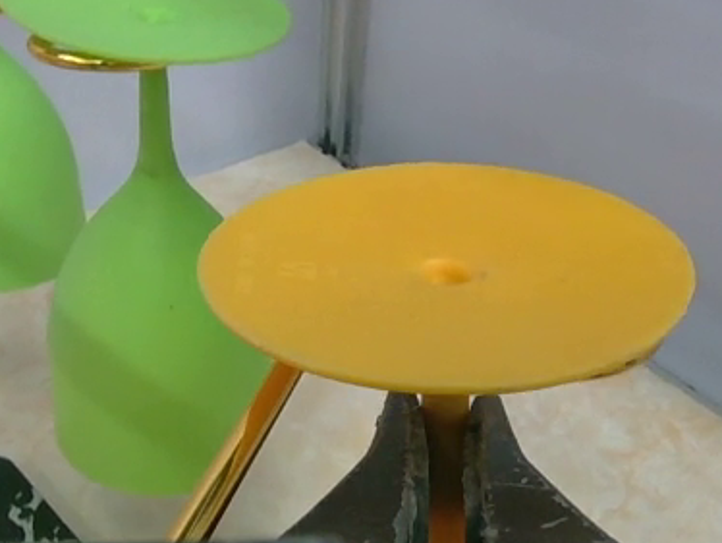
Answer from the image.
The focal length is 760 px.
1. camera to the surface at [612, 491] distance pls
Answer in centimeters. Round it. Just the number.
43
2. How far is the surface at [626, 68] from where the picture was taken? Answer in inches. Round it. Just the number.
21
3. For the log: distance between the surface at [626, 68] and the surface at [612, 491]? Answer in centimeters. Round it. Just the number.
30
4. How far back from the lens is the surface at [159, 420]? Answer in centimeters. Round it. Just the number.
27
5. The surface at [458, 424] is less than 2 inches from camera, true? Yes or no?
no
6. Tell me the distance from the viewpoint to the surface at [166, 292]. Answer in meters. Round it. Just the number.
0.26
